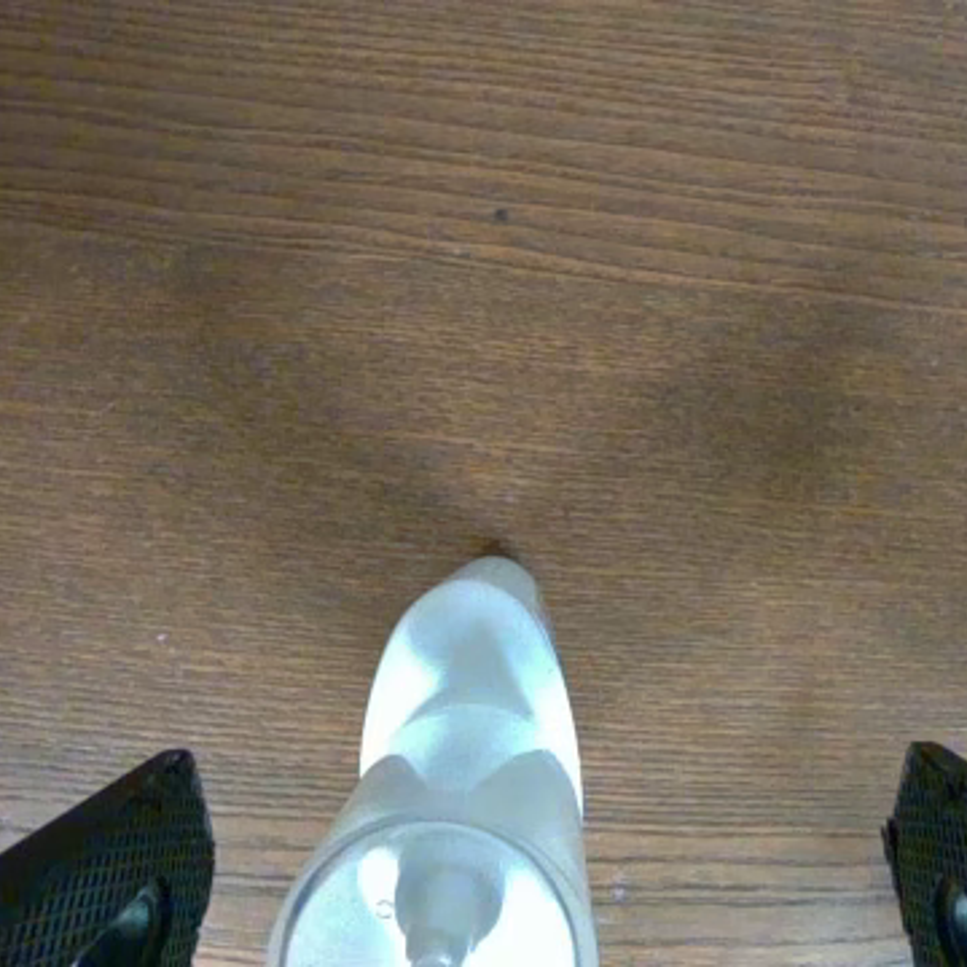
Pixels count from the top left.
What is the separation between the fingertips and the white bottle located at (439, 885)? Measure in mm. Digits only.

20

